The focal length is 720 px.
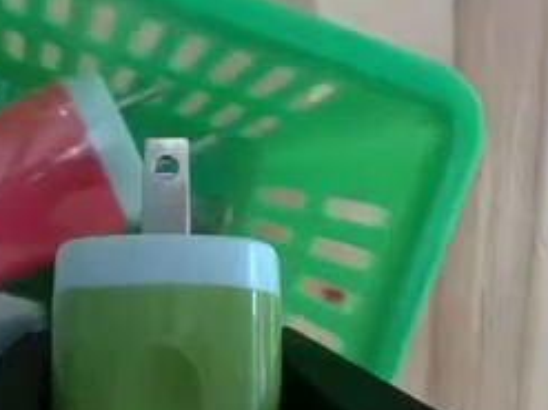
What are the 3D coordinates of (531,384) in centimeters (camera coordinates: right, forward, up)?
(5.9, 18.6, -4.3)

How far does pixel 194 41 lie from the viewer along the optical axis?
0.113 m

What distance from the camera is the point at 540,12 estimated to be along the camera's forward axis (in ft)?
0.593

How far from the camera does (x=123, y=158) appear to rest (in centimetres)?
12.4

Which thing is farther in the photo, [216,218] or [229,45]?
[216,218]

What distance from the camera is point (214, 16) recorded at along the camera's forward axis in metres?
0.103

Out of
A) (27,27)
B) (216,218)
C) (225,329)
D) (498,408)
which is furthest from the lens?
(498,408)

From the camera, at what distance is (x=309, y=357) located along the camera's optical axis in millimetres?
96

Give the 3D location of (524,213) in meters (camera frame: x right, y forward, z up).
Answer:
(0.055, 0.182, -0.002)

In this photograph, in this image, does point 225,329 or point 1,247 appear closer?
point 225,329

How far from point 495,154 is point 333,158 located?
58 mm

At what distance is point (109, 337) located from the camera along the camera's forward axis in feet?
0.303

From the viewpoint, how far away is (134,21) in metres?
0.112

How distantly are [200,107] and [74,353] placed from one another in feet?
0.203

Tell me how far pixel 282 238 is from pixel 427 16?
0.207 ft

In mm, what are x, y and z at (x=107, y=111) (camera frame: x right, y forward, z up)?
(-29, 125, 16)

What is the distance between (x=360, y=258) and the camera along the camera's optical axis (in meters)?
0.124

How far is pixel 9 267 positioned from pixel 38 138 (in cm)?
2.4

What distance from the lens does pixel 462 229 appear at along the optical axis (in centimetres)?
17.8

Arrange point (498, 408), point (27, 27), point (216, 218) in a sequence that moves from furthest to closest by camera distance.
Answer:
1. point (498, 408)
2. point (216, 218)
3. point (27, 27)

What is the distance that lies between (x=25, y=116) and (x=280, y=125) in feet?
0.155

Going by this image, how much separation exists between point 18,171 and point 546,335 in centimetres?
13.0
